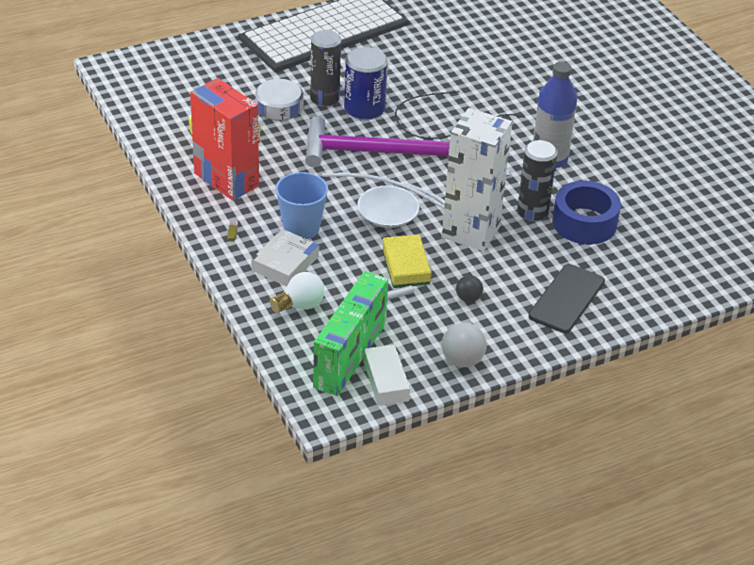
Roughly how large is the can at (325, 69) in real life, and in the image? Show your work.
Actual size ≈ 13.9 cm
Endpoints: (325, 30), (325, 106)
Size in pixels = 106 - 30 = 76 px
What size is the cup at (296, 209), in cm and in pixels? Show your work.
Actual size ≈ 10.1 cm
Endpoints: (292, 232), (305, 173)
Size in pixels = sqrt((305 - 292)^2 + (232 - 173)^2) = 60 px
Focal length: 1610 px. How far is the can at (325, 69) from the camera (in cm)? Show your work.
Depth = focal length * actual size / size in pixels = 1610 * 13.9 / 76 = 294.5 cm
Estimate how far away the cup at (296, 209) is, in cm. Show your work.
Depth = focal length * actual size / size in pixels = 1610 * 10.1 / 60 = 271.0 cm
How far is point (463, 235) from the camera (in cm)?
259.4
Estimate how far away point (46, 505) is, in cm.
303.9
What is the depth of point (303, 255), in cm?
253.4
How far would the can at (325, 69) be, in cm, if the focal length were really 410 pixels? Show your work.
Depth = focal length * actual size / size in pixels = 410 * 13.9 / 76 = 75.0 cm
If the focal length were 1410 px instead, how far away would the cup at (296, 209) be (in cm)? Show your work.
Depth = focal length * actual size / size in pixels = 1410 * 10.1 / 60 = 237.3 cm
